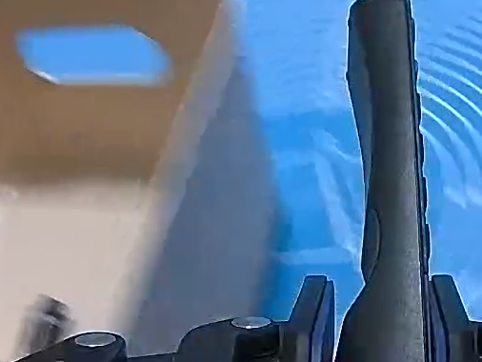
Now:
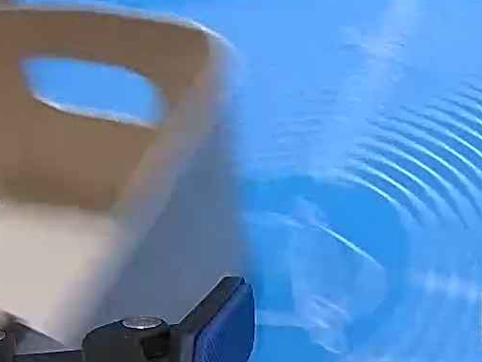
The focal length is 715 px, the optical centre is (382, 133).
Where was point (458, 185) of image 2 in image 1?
[473, 95]
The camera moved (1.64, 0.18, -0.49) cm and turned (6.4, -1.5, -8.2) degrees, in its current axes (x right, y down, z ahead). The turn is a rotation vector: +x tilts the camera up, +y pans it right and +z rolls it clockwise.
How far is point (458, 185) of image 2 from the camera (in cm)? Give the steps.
Same point in image 1: (473, 95)
Lens distortion: small
With the camera's turn undone = (473, 95) rotated by (-6.4, 1.5, 8.2) degrees = (491, 189)
Disparity in x = 491 − 458 = 33 px
Pixels from centre = 491 − 382 = 109 px
Depth = (focal length × move right − pixels from centre × move ahead) / disparity = (715 × 1.64 − 109 × (-0.49)) / 33 = (1172.6 − (-53.41)) / 33 = 1226.01 / 33 = 37.2 cm
